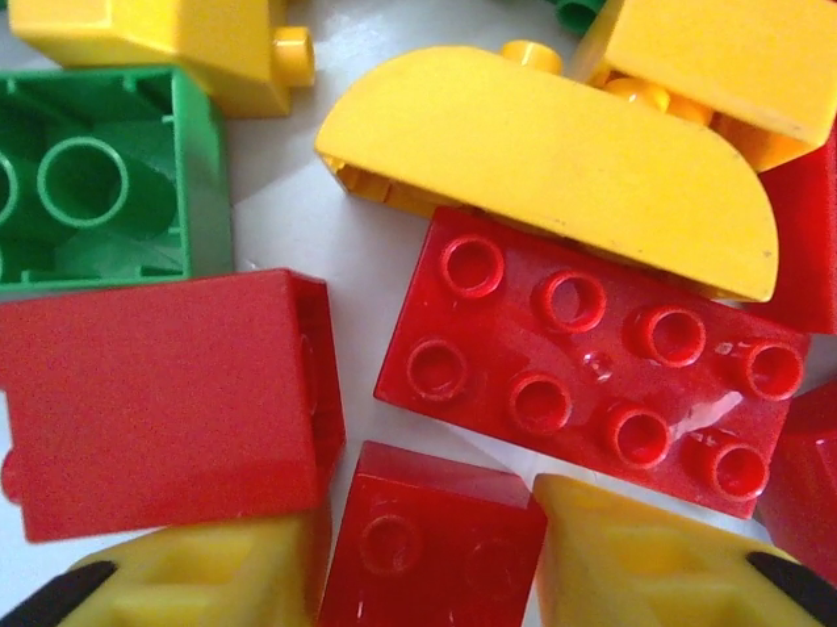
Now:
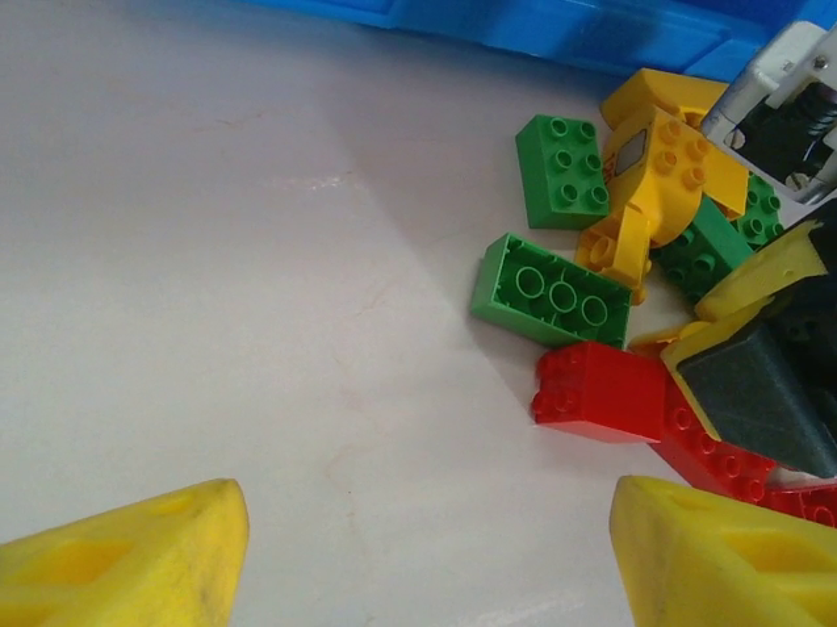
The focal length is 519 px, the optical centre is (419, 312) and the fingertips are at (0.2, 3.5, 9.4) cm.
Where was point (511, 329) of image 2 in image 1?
out of view
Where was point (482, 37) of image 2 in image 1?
out of view
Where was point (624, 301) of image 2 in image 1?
[165, 113]
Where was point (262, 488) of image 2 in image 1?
out of view
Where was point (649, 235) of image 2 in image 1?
out of view
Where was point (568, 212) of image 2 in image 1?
out of view
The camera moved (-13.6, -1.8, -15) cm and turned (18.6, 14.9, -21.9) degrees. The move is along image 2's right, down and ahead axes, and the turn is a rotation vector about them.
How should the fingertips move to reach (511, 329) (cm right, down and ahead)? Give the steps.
Same point in image 1: out of view, so can't triangulate
Estimated depth ≈ 21.9 cm
Right of the camera = (x - centre x) * depth / focal length = (511 - 419) * 21.9 / 519 = 3.9 cm
Down from the camera = (y - centre y) * depth / focal length = (329 - 312) * 21.9 / 519 = 0.7 cm
From the fingertips = (right, down, depth) - fingertips = (3.9, 0.7, 21.9) - (0.2, 3.5, 9.4) = (3.7, -2.8, 12.5) cm
Between the fingers? no
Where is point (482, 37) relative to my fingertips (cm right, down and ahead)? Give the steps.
Same point in image 1: out of view, so can't triangulate
Estimated depth ≈ 21.9 cm
Right of the camera = (x - centre x) * depth / focal length = (482 - 419) * 21.9 / 519 = 2.7 cm
Down from the camera = (y - centre y) * depth / focal length = (37 - 312) * 21.9 / 519 = -11.6 cm
From the fingertips = (right, down, depth) - fingertips = (2.7, -11.6, 21.9) - (0.2, 3.5, 9.4) = (2.5, -15.1, 12.5) cm
Between the fingers? no
